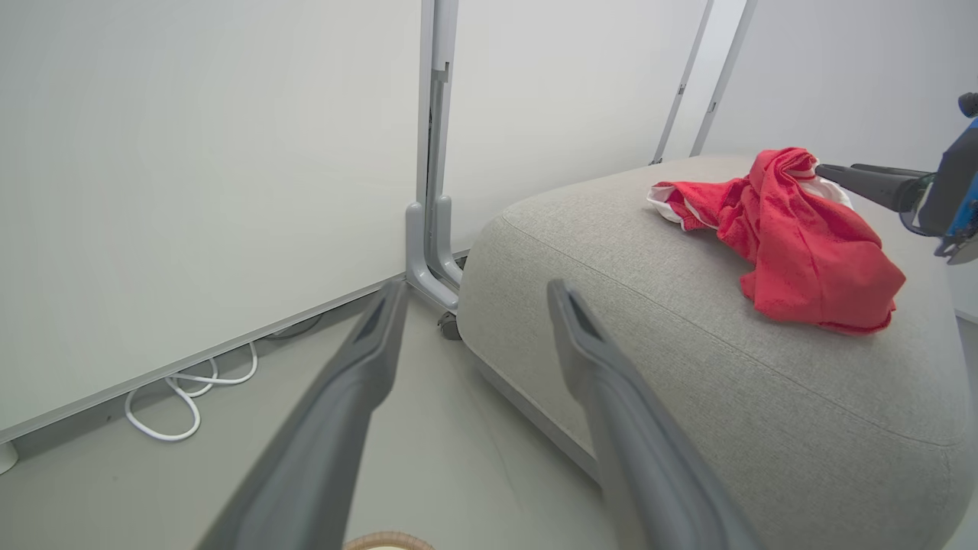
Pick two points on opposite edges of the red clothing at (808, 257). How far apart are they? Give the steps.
Physical size ≈ 19.3 cm
Opposite edges: (732, 180), (880, 329)
Apparent size = √((880 - 732)² + (329 - 180)²) = 210 px
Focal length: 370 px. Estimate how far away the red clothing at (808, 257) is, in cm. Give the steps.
Distance from the camera = focal length · physical size / apparent size = 370 · 19.3 / 210 = 34.0 cm
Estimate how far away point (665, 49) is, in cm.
116.0
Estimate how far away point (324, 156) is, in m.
0.591
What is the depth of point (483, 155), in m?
0.847
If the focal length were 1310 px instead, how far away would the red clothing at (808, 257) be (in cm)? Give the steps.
Distance from the camera = focal length · physical size / apparent size = 1310 · 19.3 / 210 = 120.4 cm
